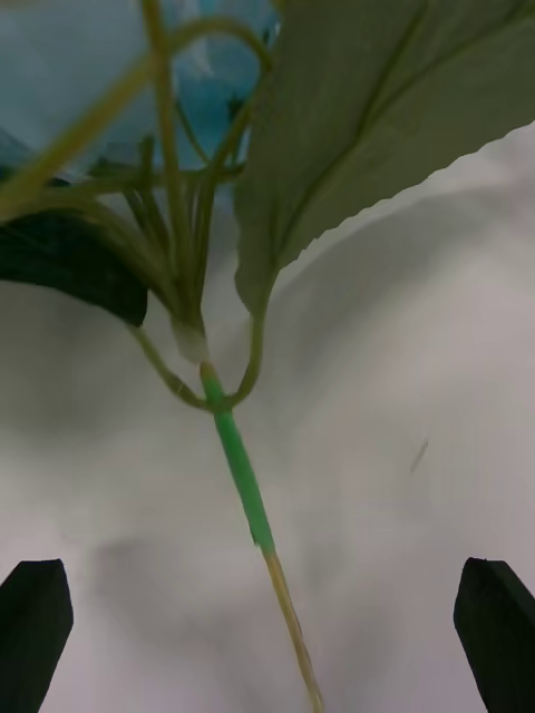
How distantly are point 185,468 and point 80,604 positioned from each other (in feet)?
0.160

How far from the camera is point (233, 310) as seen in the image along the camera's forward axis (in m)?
0.124

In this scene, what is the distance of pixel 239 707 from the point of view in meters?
0.130

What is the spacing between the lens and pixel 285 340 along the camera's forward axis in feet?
0.415

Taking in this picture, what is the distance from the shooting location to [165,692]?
12.7 centimetres

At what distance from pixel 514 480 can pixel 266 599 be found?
0.085 m

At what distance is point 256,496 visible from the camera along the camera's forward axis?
0.419 ft

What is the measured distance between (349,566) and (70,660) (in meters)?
0.085

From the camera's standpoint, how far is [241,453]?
0.415ft

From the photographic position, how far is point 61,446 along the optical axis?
0.120 metres

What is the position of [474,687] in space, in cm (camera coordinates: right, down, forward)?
(6.7, 10.7, 13.9)

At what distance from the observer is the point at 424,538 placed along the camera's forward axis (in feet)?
0.441

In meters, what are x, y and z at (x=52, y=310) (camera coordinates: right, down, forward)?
(-0.058, -0.013, 0.118)

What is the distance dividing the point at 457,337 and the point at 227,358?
2.75 inches

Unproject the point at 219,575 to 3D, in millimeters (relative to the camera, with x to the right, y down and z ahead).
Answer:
(-13, 64, 127)

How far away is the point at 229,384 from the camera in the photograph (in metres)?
0.125

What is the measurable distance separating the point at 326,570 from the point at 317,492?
0.080 ft

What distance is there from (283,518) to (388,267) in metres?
0.080
